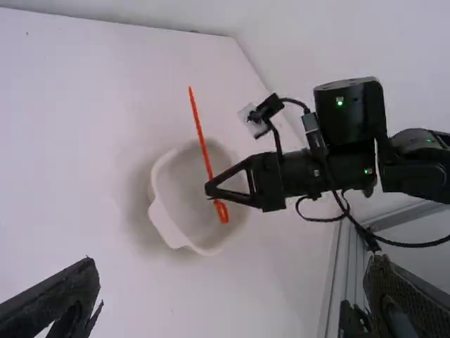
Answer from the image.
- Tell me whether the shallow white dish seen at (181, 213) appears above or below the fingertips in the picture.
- In the picture, the shallow white dish seen at (181, 213) is above the fingertips.
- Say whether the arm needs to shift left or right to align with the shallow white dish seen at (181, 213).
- The answer is left.
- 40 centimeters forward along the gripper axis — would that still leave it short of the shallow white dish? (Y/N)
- N
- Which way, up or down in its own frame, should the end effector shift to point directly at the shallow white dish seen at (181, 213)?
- Move the gripper down.
